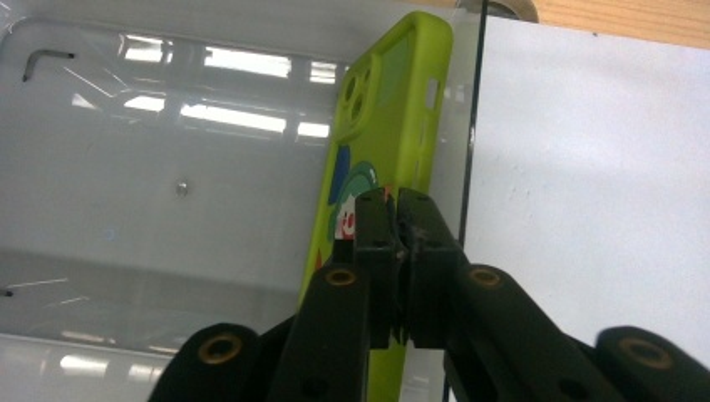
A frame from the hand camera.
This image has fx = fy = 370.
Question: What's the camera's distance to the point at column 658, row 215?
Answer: approximately 198 millimeters

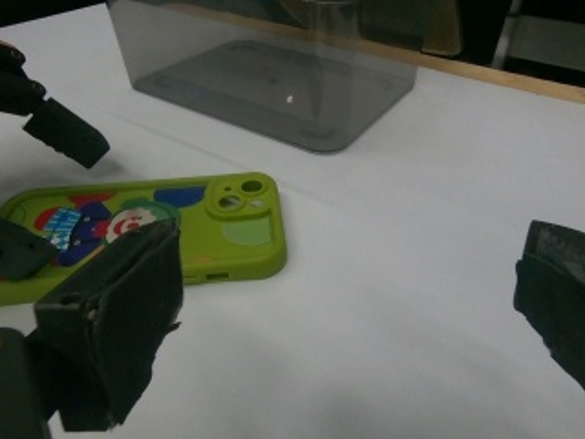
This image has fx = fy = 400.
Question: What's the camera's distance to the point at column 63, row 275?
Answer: approximately 186 millimeters

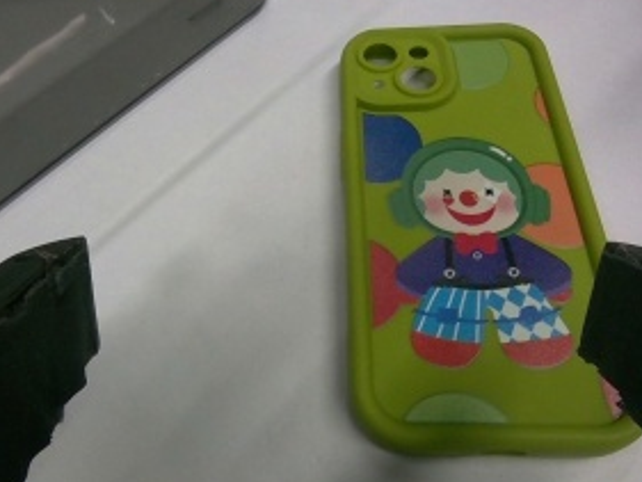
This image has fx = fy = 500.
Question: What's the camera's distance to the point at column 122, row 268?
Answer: approximately 162 millimeters

